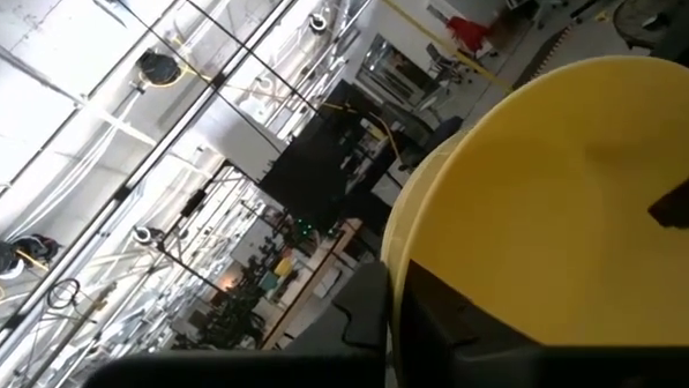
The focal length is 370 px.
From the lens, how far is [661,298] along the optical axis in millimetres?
123

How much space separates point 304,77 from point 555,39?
2.811m

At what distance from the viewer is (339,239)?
2449mm

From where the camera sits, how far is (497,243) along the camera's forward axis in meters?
0.134

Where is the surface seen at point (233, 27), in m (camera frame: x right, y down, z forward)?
(-1.158, -1.742, 3.937)

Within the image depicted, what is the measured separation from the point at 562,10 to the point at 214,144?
4.189 m

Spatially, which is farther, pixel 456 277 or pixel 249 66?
pixel 249 66

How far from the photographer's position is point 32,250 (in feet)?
10.988

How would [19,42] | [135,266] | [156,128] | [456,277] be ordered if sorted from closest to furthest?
1. [456,277]
2. [19,42]
3. [156,128]
4. [135,266]

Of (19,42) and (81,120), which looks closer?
(19,42)

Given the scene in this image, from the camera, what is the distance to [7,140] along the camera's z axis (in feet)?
8.939

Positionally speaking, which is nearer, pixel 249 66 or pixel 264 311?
pixel 264 311

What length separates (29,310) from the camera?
3.085 metres

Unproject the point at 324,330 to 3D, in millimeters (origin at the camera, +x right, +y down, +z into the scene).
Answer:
(-3, 24, 64)

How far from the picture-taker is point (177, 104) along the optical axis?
12.473 ft

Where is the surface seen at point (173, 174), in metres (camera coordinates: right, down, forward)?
(-1.858, -0.205, 4.072)

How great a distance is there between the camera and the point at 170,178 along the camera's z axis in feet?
13.304

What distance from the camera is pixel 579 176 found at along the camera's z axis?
12.8 centimetres

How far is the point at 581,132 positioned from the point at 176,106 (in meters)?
4.181

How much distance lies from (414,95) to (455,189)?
204.51 inches

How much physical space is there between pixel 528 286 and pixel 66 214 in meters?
4.458

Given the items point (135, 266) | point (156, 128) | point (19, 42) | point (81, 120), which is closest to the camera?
point (19, 42)

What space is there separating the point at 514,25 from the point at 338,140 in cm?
391.2
